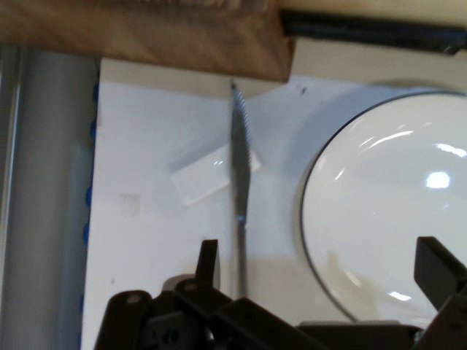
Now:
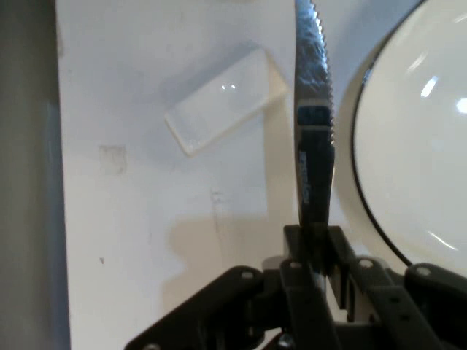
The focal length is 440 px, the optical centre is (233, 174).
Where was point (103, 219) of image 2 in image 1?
[117, 249]
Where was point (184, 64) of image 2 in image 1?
[189, 140]
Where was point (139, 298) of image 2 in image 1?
hidden
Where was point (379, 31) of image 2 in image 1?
[328, 132]
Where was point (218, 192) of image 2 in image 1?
[205, 237]
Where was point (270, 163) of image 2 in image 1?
[244, 218]
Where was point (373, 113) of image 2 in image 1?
[315, 191]
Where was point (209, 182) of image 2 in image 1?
[198, 228]
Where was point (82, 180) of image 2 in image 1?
[105, 218]
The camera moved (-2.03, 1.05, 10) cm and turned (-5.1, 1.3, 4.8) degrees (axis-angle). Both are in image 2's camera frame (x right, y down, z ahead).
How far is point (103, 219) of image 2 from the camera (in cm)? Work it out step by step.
Match in image 1: (117, 249)
Lens distortion: small
Without the rotation = (117, 249) rotated by (5.1, -1.3, -4.8) degrees = (113, 219)
Shift in x = 113 − 103 = 10 px
Pixels from centre = 113 − 233 = -120 px
Depth = (focal length × move right − pixels from centre × move ahead) / shift = (440 × (-2.03) − (-120) × 10) / 10 = (-893.2 − (-1200)) / 10 = 306.8 / 10 = 30.7 cm
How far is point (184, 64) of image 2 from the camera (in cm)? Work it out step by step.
Match in image 1: (189, 140)
Lens distortion: small
Without the rotation = (189, 140) rotated by (5.1, -1.3, -4.8) degrees = (174, 104)
Shift in y = 104 − 64 = 40 px
Pixels from centre = 104 − 174 = -70 px
Depth = (focal length × move down − pixels from centre × move ahead) / shift = (440 × 1.05 − (-70) × 10) / 40 = (462 − (-700)) / 40 = 1162 / 40 = 29.1 cm
